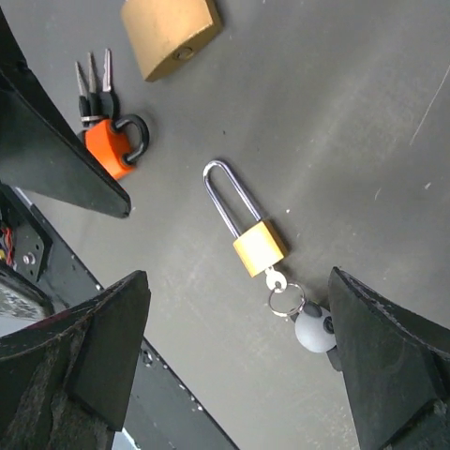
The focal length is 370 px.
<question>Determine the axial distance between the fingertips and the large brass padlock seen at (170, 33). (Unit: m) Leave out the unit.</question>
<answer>0.152</answer>
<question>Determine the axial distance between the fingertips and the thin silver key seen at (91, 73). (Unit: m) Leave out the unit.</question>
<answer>0.203</answer>
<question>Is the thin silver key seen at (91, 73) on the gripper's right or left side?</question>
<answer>left</answer>
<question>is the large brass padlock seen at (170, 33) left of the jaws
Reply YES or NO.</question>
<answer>YES</answer>
